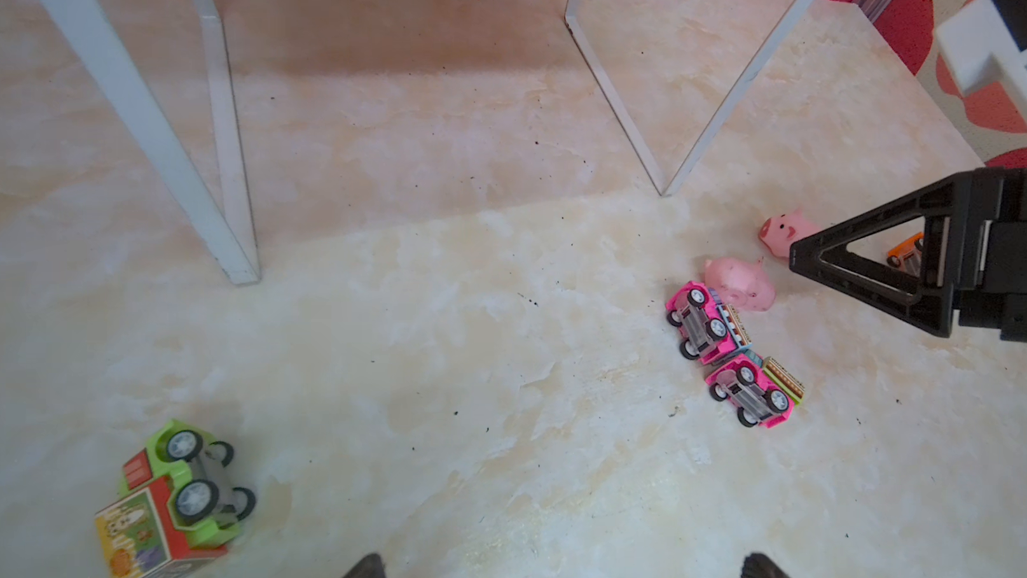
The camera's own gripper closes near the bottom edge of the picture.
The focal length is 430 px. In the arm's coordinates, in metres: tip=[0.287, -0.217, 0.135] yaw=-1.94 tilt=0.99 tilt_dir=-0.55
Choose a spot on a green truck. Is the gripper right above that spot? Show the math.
Green truck: pixel (176, 505)
Where the gripper would land: (496, 573)
Gap right in the image ≈ -0.124 m
Gap up in the image ≈ 0.021 m
Image right, in the arm's axes = (cos(yaw), sin(yaw)) = (cos(-1.94), sin(-1.94)) = (-0.361, -0.933)
Image up, in the arm's axes = (-sin(yaw), cos(yaw)) = (0.933, -0.361)
Move = gap right * image right + gap up * image up = -0.124 * (-0.361, -0.933) + 0.021 * (0.933, -0.361) = (0.064, 0.108) m
Goal = tip + move = (0.287, -0.217) + (0.064, 0.108) = (0.351, -0.109) m
Length of the move = sqrt(0.064^2 + 0.108^2) = 0.126 m
Lined up (within 0.02 m)? 0.126 >= 0.02, so no
